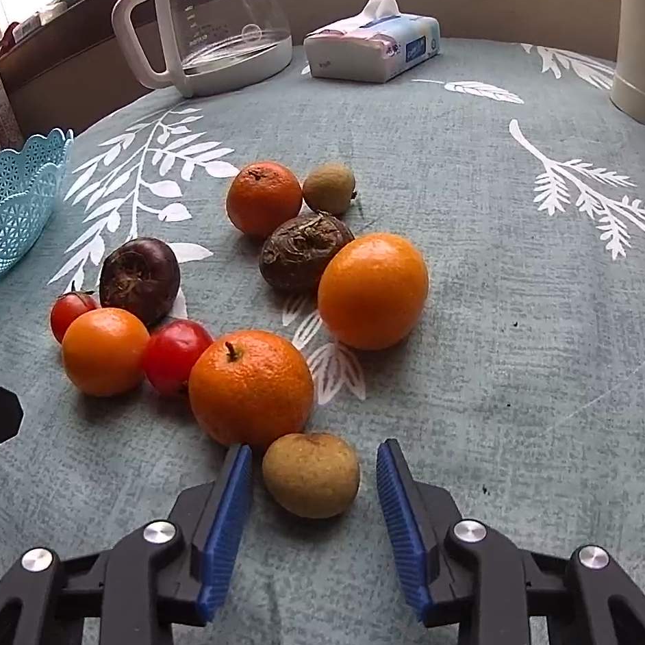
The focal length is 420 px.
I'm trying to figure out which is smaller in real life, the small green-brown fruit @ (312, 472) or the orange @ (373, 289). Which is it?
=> The small green-brown fruit
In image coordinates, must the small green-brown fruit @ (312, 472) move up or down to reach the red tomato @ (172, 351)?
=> Up
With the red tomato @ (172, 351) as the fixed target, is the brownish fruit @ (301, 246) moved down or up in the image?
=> Down
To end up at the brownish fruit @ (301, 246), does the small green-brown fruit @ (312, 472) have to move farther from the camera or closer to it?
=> Farther
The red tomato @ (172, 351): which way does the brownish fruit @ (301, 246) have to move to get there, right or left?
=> Left
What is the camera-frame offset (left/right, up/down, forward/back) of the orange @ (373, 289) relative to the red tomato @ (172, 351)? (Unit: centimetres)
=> Right 7.1 centimeters; up 2.0 centimeters; back 1.1 centimeters
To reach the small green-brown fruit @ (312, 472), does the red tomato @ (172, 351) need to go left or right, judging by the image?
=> Right
